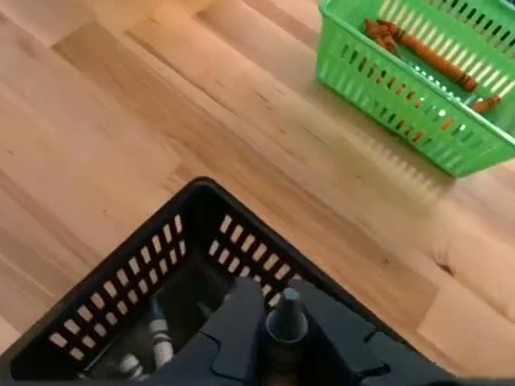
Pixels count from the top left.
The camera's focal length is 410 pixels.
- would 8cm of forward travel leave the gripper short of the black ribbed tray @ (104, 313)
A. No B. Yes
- A.
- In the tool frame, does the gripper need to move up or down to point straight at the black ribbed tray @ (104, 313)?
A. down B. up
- A.
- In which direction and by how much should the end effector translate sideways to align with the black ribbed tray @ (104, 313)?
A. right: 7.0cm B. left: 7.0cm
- B.
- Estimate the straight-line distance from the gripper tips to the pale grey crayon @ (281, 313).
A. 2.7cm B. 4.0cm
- A.
